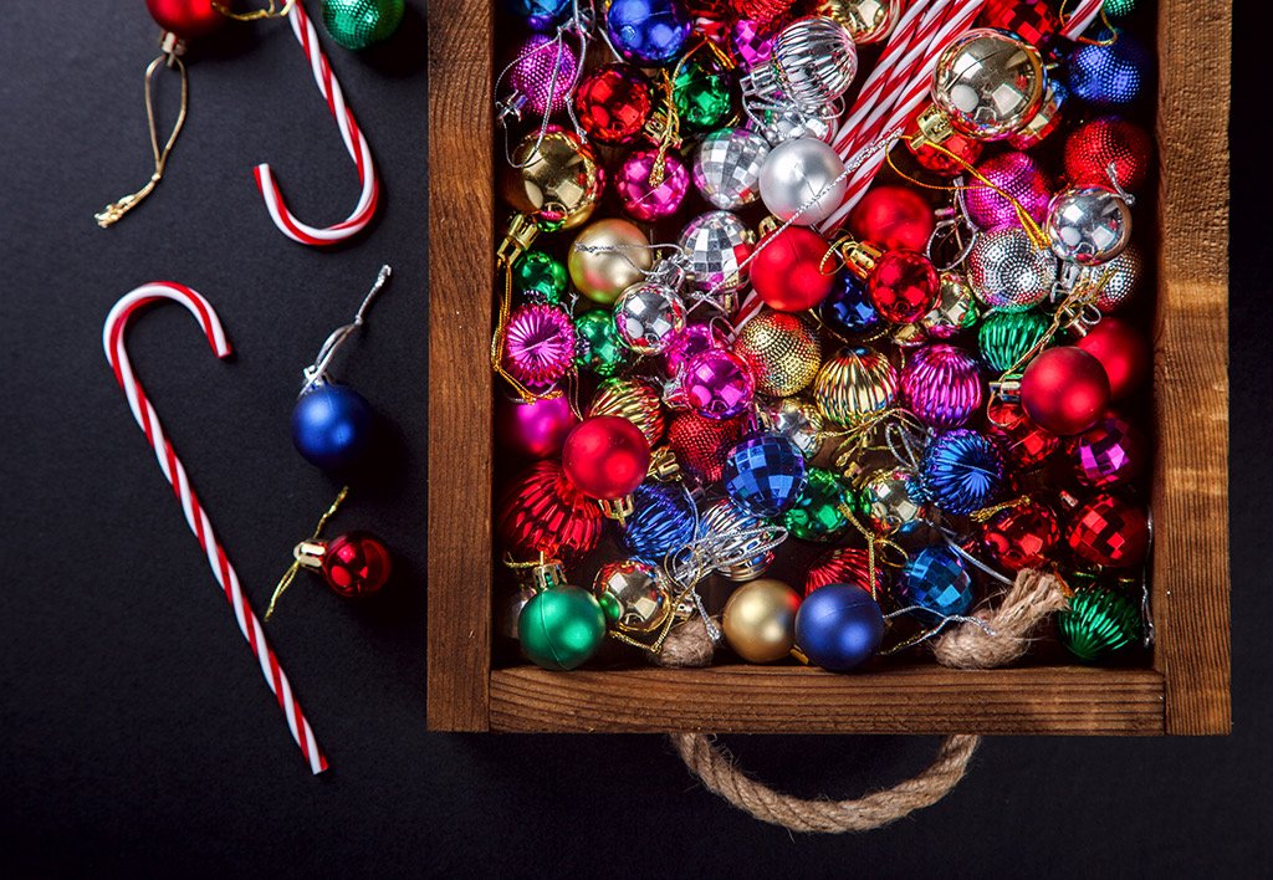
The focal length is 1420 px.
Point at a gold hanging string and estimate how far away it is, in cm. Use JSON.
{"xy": [159, 154], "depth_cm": 46.3}
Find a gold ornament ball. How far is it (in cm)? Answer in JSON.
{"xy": [553, 179], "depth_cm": 38.3}
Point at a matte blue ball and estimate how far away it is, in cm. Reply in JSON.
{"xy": [839, 627], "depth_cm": 36.6}
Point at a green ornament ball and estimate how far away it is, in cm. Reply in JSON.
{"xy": [1099, 623], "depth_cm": 38.1}
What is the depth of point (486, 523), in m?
0.378
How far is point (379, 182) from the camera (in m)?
0.461
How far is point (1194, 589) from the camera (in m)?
0.377
